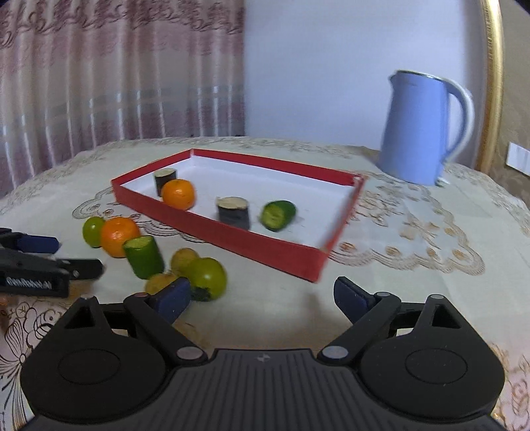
(1) Someone sharing the camera's viewpoint is told to glance toward the blue kettle at [414, 152]. With 12 o'clock straight ahead, should they glance nearer 9 o'clock or 3 o'clock?
Solution: 3 o'clock
(2) Which side of the dark cut cucumber stub at [278, 213], left or right in the camera view, faces away from the blue kettle at [414, 152]?
Solution: left
(3) Which of the blue kettle at [414, 152] or the dark cut cucumber stub at [278, 213] could a straight wire from the camera reach using the shorter length?
Solution: the dark cut cucumber stub
(4) Making a collage where they overlap and the real depth order is kept, which of the blue kettle at [414, 152] or the dark cut cucumber stub at [278, 213] goes in front?
Solution: the dark cut cucumber stub
